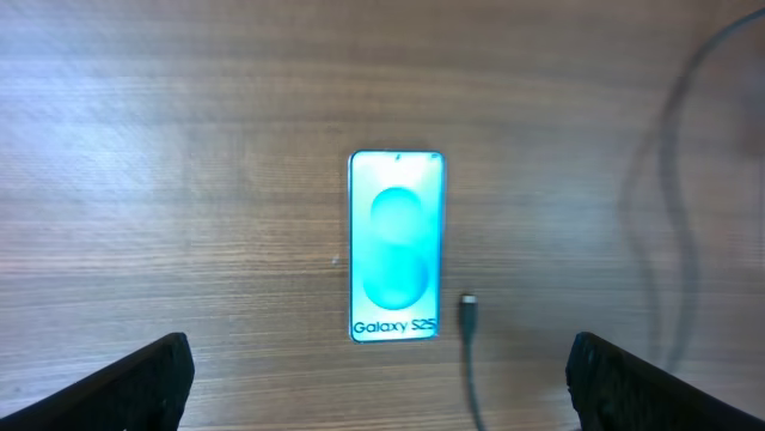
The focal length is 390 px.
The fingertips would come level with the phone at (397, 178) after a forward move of eight inches.
